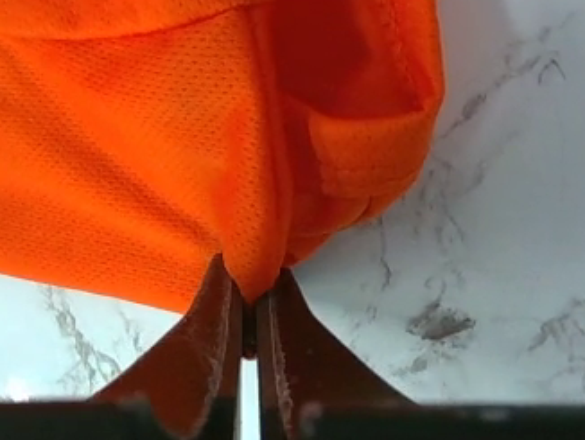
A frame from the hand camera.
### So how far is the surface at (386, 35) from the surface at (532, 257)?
4.8 centimetres

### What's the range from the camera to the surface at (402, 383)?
15.2 centimetres

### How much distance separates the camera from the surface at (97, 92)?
13.7 centimetres

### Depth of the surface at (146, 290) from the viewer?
16.1 centimetres

